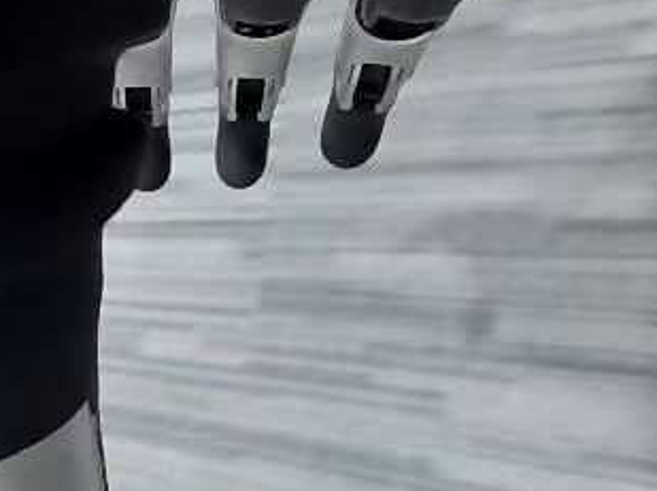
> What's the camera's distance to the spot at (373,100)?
6.2 in
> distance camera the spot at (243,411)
25.8 in
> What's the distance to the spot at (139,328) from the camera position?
28.7 in
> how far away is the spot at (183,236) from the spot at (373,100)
24.6 in
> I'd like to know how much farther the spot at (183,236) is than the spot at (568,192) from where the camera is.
4.2 in
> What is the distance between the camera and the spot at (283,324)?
26.7 in
